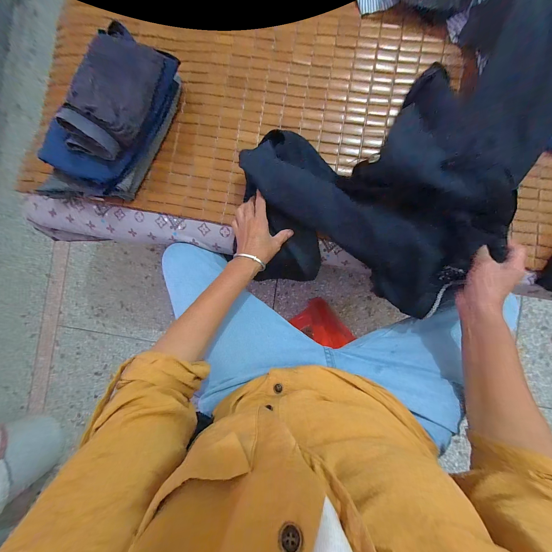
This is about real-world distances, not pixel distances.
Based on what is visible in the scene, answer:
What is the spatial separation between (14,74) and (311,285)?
5.568 feet

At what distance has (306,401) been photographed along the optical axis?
10.80 inches

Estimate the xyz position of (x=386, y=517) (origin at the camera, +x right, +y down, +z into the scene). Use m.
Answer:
(0.078, 0.170, 0.167)

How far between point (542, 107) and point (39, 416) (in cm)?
167.6

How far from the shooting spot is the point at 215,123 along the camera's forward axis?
1.587 ft

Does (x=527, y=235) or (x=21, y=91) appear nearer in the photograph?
(x=527, y=235)

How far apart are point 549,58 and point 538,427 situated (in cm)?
54.8

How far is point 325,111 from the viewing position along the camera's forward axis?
0.48m

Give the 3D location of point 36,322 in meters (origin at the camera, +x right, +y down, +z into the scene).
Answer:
(-1.073, 0.206, 1.063)

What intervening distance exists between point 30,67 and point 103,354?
1422 millimetres

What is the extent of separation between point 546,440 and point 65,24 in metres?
1.10

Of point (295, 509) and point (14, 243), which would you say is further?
point (14, 243)

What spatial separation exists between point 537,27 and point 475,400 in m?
0.59

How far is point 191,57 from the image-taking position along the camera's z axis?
48.9 centimetres

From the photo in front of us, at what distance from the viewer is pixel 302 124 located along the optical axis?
0.49 meters

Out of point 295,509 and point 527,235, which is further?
point 527,235

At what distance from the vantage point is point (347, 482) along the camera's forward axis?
19.1cm

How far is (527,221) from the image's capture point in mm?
432

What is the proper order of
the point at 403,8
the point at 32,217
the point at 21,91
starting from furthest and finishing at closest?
the point at 21,91 > the point at 32,217 > the point at 403,8

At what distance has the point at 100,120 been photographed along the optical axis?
0.38 m

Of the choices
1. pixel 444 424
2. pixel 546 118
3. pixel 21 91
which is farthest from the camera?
pixel 21 91

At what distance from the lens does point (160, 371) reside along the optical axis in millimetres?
274

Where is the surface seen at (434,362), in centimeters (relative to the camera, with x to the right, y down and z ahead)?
(25.4, 13.8, 38.0)
